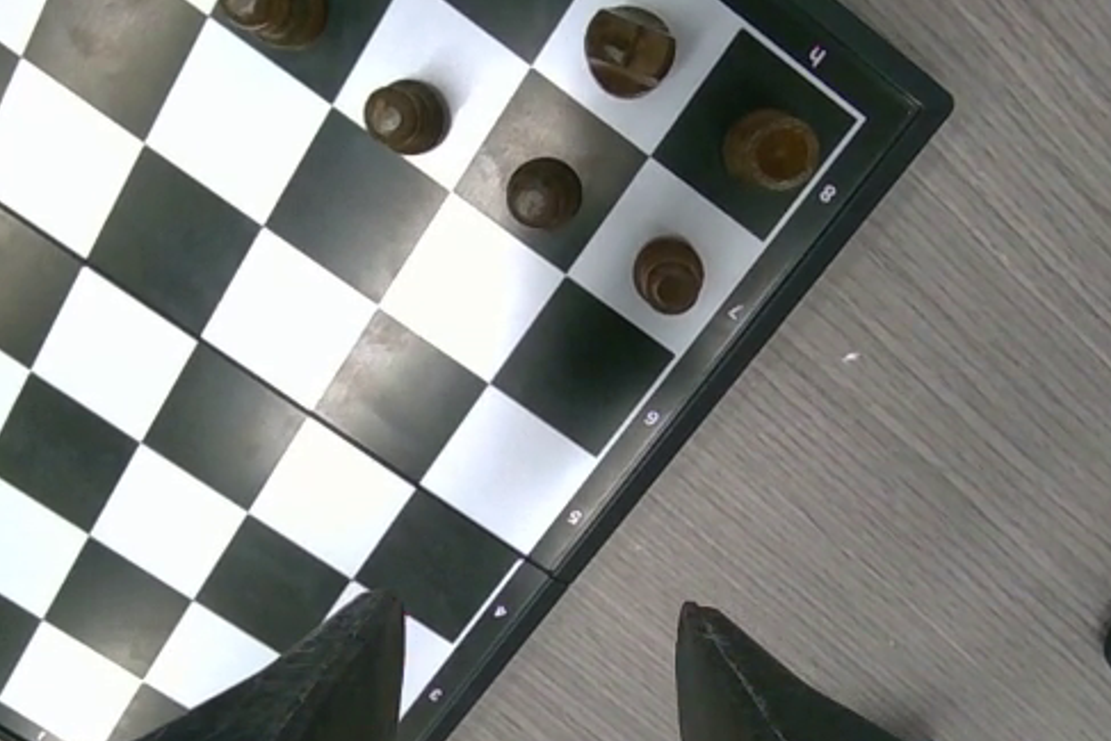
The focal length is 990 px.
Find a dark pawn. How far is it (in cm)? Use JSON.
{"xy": [544, 188], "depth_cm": 21.3}
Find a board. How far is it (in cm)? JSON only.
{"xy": [87, 368], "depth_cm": 24.3}
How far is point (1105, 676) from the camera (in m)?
0.271
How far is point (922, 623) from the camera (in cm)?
26.9
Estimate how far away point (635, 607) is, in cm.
27.4
